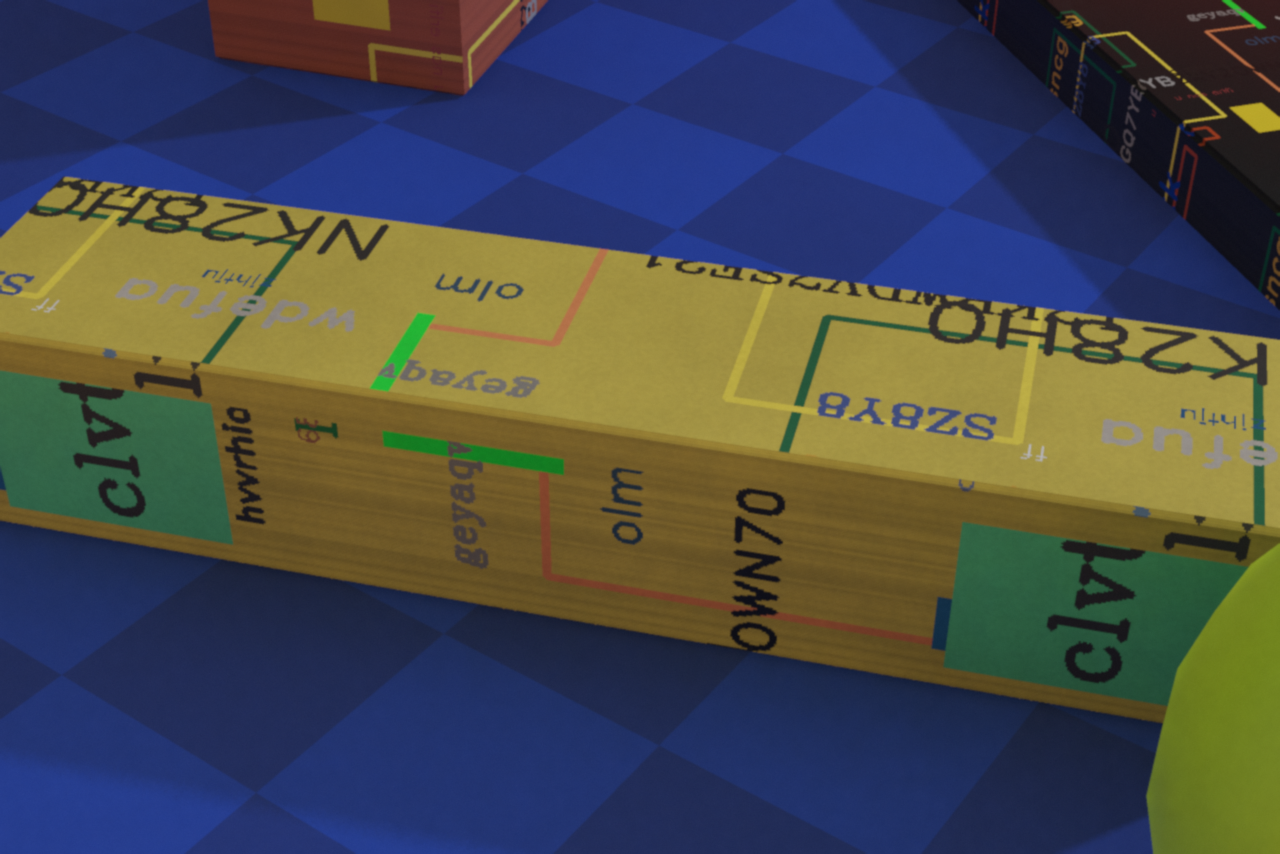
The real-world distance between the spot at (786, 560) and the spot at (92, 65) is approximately 23.5 centimeters.
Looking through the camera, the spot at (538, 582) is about 27.2 centimeters away.
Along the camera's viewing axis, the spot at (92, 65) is 42.1 centimeters out.
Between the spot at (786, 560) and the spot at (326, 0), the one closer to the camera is the spot at (786, 560).
